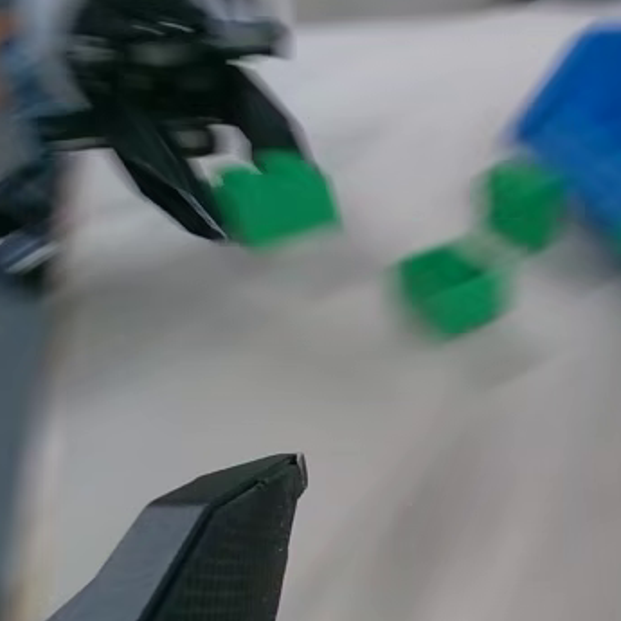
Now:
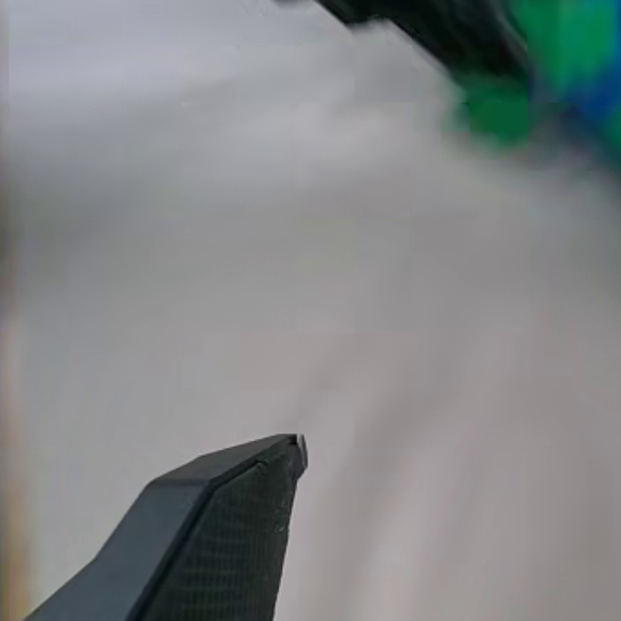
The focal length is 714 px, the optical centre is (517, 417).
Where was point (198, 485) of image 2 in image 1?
on the gripper
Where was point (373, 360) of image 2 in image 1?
[382, 452]
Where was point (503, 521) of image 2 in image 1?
[495, 615]
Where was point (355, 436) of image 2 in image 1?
[357, 525]
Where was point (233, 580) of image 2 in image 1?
on the gripper
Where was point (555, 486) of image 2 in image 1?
[551, 582]
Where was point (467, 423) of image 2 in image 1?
[468, 516]
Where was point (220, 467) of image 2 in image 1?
on the gripper
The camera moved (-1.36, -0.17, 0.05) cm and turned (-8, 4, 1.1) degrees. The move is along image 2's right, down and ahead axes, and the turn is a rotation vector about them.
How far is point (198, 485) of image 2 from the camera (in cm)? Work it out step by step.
In image 1: it moves with the camera, so can't triangulate
Depth ≈ 7.4 cm
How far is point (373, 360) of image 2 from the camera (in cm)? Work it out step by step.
In image 1: (382, 452)
Lens distortion: small
Corrected for the turn = (382, 452) rotated by (8, -4, -1.1) degrees = (329, 355)
Shift in x = 329 − 373 = -44 px
Pixels from centre = 329 − 517 = -188 px
Depth = (focal length × move right − pixels from centre × move ahead) / shift = (714 × (-1.36) − (-188) × 0.05) / (-44) = (-971.04 − (-9.4)) / (-44) = -961.64 / (-44) = 21.9 cm
